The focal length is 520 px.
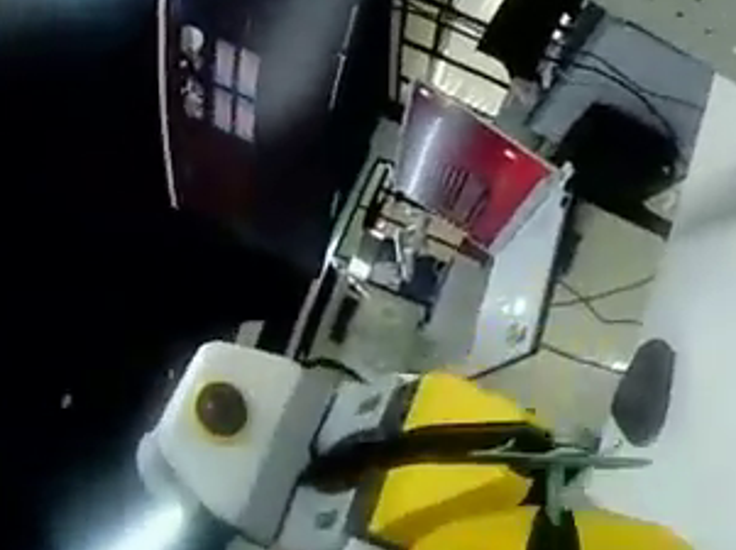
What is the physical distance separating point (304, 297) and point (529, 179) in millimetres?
5678

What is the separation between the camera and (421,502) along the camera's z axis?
122mm

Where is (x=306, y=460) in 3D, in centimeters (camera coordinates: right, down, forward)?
(-3.0, 7.7, 21.0)

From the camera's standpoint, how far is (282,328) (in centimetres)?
608.5

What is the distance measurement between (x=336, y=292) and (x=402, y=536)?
5981mm

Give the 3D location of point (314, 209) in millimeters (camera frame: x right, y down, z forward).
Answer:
(-92, -106, 853)

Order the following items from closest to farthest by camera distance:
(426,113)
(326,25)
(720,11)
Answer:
(720,11) → (326,25) → (426,113)

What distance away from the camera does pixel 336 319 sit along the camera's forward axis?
20.176 ft

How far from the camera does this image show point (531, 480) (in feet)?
0.35

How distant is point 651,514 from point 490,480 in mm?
342

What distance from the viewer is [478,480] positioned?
112mm

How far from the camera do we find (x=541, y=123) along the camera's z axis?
2.65 meters

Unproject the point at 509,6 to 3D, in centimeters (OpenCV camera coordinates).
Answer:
(70.9, -153.6, 258.0)

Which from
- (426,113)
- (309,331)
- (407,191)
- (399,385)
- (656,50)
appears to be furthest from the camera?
(309,331)

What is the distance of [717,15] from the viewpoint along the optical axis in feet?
0.86

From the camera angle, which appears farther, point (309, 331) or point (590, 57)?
point (309, 331)

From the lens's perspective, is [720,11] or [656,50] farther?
[656,50]

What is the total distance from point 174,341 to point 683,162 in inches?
173.36

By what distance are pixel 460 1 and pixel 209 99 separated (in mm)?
4703

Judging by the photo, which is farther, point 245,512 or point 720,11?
point 720,11

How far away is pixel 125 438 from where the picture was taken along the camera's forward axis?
442.5cm

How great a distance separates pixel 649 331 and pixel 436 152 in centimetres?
43.4

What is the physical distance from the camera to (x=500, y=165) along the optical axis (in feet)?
2.28
